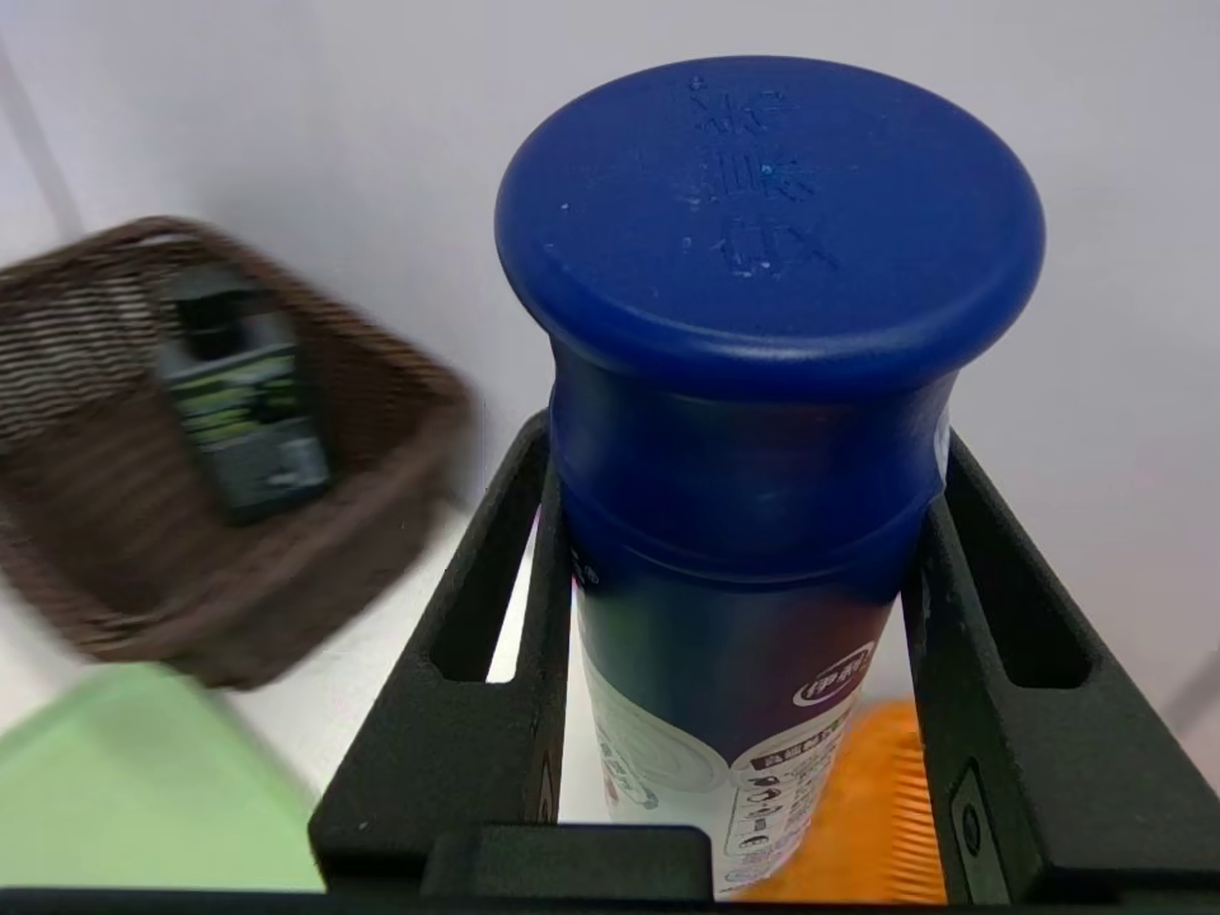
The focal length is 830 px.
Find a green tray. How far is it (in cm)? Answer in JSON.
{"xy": [125, 792], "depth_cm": 35.7}
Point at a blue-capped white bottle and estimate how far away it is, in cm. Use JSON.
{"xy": [769, 217], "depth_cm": 7.4}
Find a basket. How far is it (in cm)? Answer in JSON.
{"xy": [1, 389], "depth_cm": 47.5}
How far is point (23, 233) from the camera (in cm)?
65.8
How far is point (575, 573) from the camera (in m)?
0.106
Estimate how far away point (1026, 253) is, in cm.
7.1
